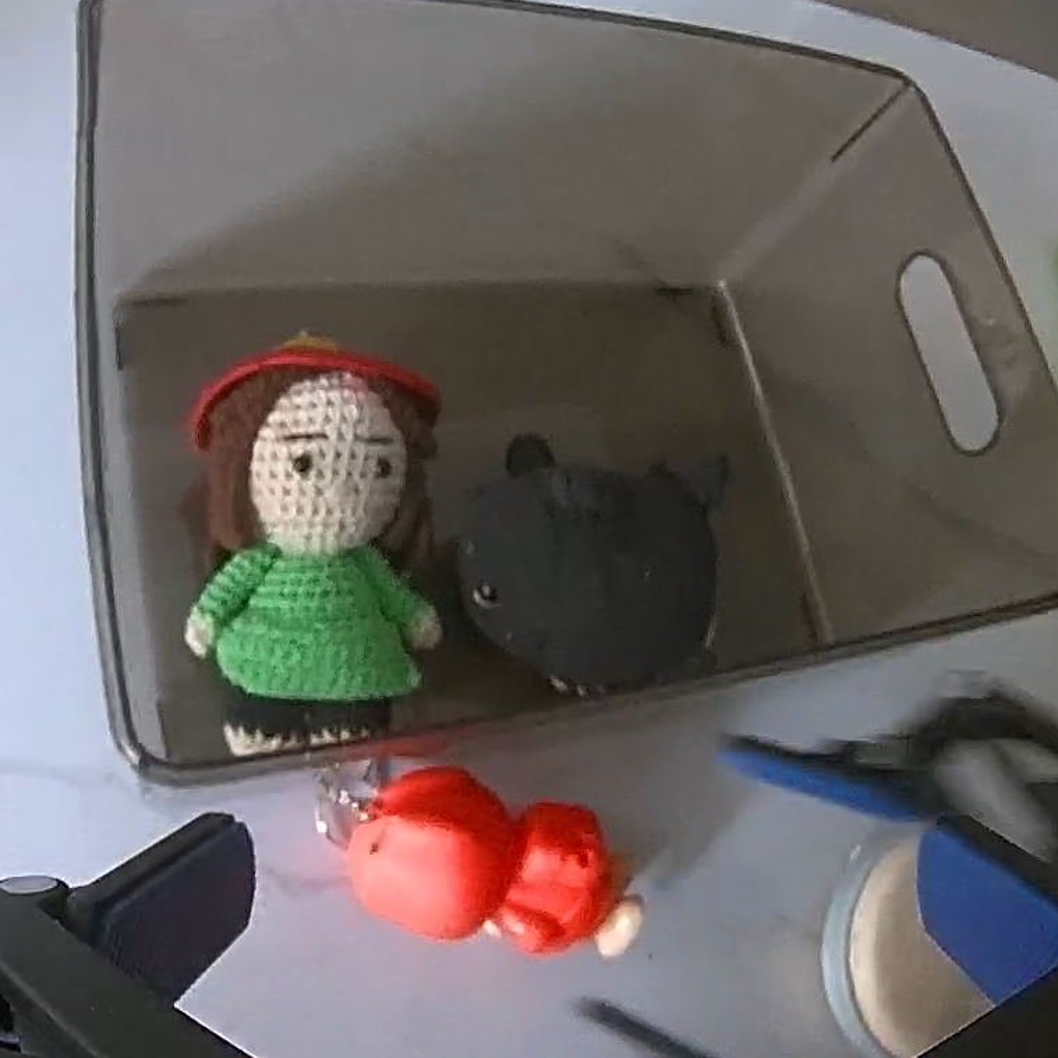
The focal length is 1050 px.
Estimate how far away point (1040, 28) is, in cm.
157.6
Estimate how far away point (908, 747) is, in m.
0.421
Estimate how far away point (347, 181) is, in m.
0.329
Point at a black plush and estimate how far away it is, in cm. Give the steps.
Position in the image: (591, 572)
Endpoints: (457, 551), (716, 585)
Apparent span = sqrt((716 - 457)^2 + (585 - 551)^2) = 261 px
Actual span: about 8.5 cm
Depth = focal length * actual span / apparent span = 1050 * 8.5 / 261 = 34.2 cm
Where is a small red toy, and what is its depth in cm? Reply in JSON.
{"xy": [443, 860], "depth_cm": 28.6}
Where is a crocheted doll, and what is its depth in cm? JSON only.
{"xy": [312, 439], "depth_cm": 29.0}
